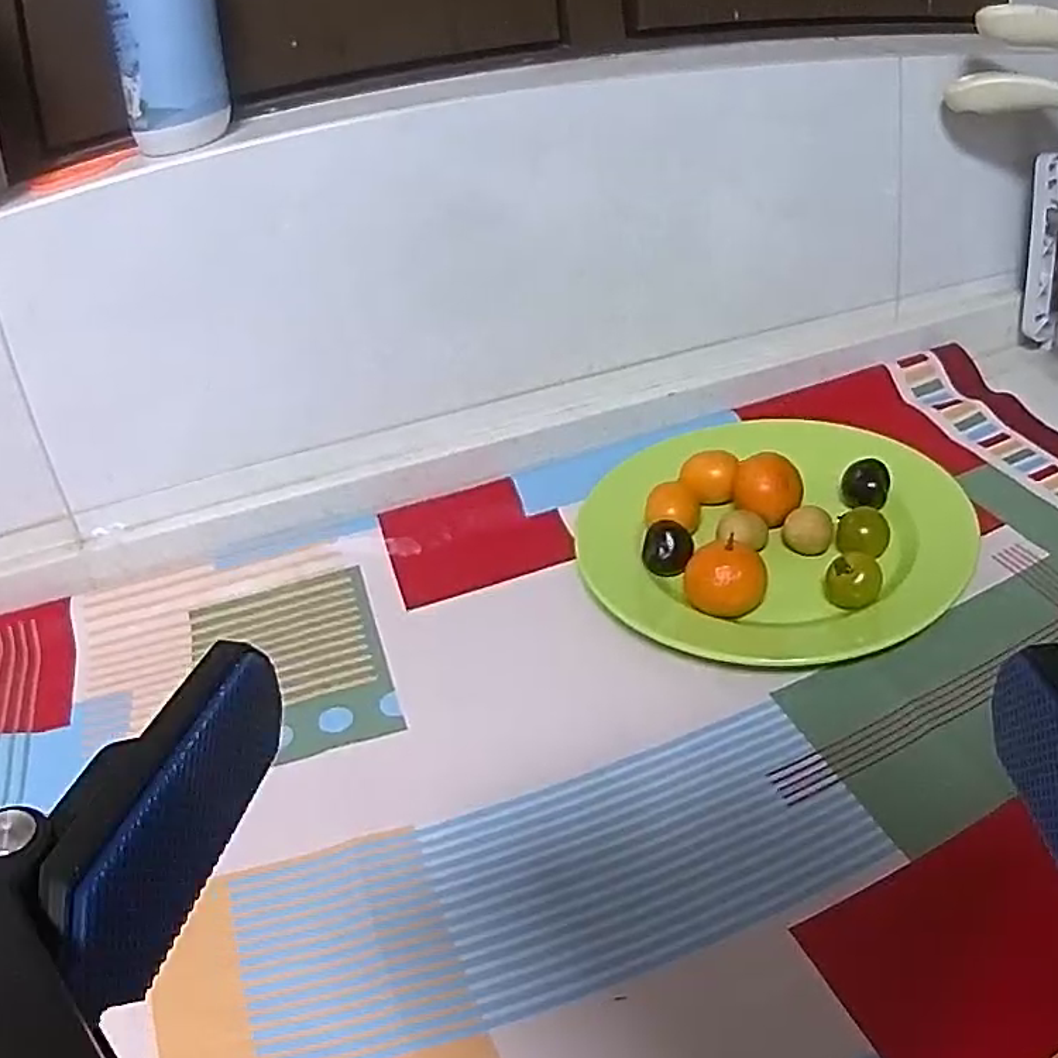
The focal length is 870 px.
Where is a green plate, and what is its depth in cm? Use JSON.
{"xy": [928, 574], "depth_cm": 41.9}
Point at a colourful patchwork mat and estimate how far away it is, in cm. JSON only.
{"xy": [619, 856], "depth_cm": 30.4}
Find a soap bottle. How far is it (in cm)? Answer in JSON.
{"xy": [164, 24], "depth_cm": 36.7}
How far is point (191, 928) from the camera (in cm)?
26.7
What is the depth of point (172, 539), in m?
0.458
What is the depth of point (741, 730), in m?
0.360
